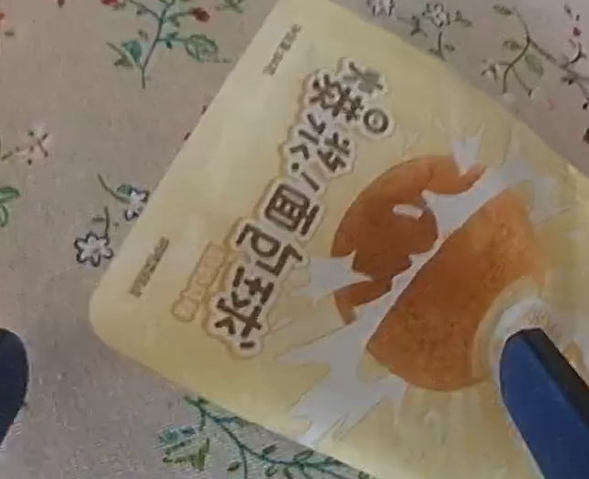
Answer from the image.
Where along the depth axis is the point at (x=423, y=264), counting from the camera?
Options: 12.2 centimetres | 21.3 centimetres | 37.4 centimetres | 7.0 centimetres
12.2 centimetres
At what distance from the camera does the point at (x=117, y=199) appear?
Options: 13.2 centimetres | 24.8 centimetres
13.2 centimetres
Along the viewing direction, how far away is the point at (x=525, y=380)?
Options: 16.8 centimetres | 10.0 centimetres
10.0 centimetres
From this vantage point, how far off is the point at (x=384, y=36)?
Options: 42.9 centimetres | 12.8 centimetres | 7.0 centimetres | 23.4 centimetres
12.8 centimetres
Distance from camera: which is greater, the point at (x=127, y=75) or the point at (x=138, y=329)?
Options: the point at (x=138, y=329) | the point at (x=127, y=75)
the point at (x=127, y=75)
